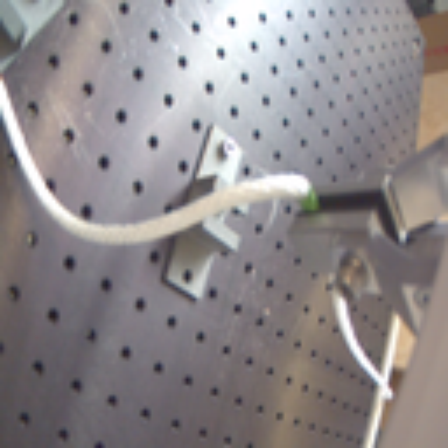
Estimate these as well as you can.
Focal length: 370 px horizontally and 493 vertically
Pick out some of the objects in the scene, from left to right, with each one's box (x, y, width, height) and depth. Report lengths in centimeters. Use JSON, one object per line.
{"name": "metal bracket", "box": [164, 126, 78, 175], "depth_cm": 24.2}
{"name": "cardboard box", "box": [420, 14, 28, 60], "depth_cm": 108.7}

